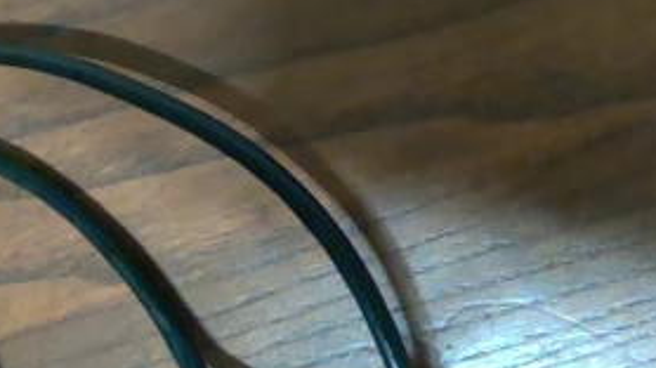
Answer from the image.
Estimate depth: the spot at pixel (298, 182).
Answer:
14.6 cm.
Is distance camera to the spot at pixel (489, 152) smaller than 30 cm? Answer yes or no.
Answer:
Yes.
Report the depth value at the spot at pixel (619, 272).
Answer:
13.3 cm.
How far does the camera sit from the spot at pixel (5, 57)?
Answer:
15.8 cm.
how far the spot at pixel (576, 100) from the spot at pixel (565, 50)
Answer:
0.9 cm.
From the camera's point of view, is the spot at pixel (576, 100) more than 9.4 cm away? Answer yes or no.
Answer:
Yes.
